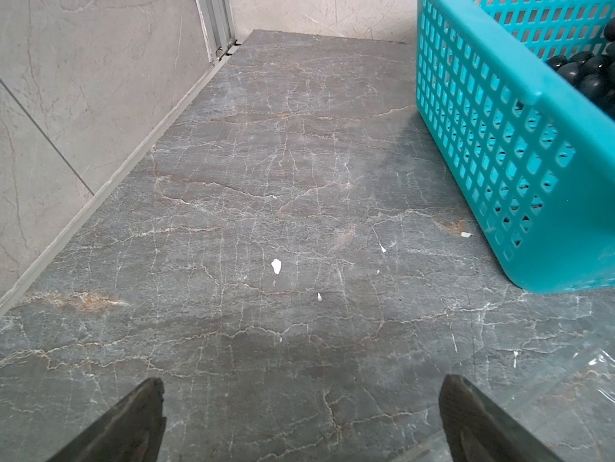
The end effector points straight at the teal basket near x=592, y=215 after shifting 11.0 cm right and 4.7 cm up.
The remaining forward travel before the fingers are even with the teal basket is 3.7 cm.
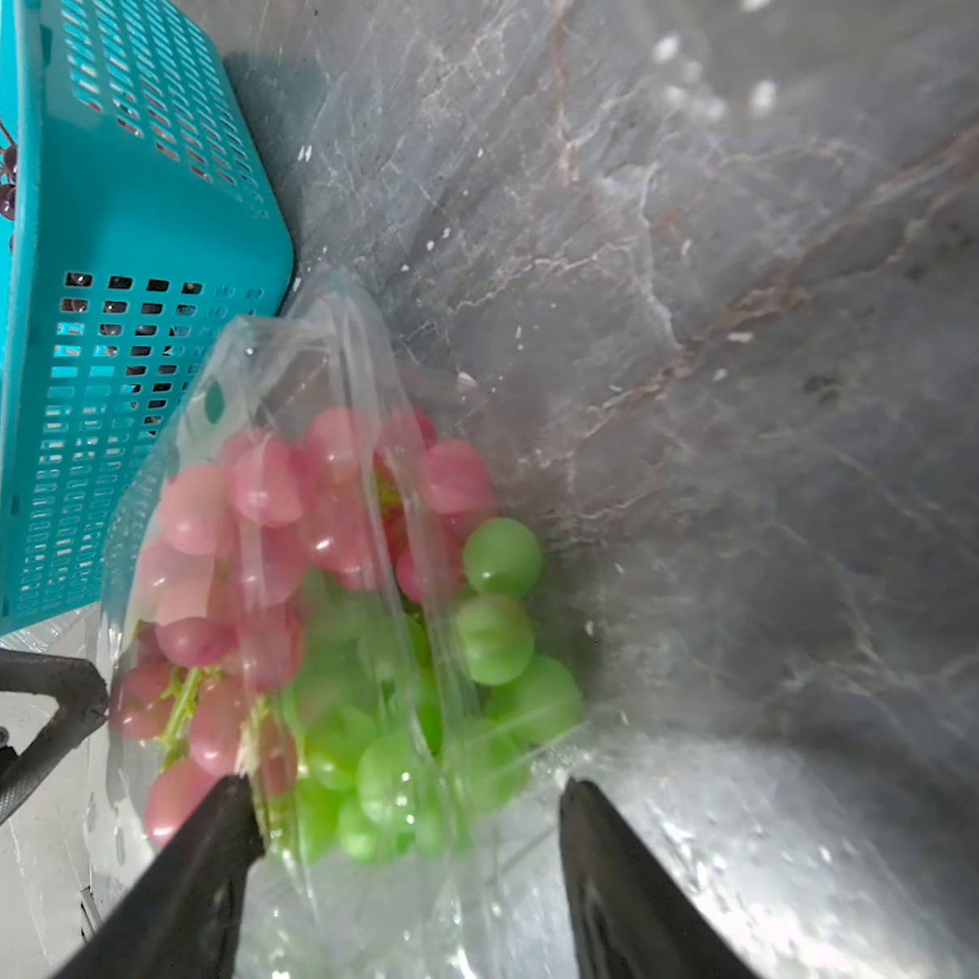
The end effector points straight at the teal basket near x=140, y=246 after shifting 9.8 cm left and 7.3 cm up.
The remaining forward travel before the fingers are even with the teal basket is 14.6 cm.
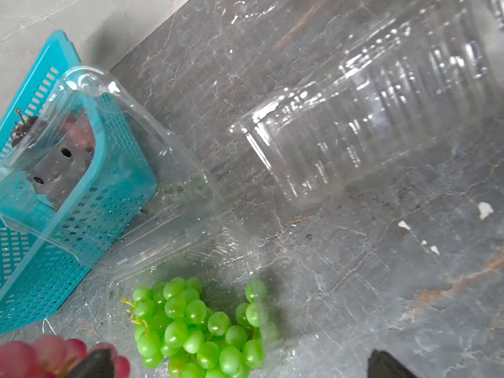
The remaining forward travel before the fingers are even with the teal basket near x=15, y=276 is 15.9 cm.
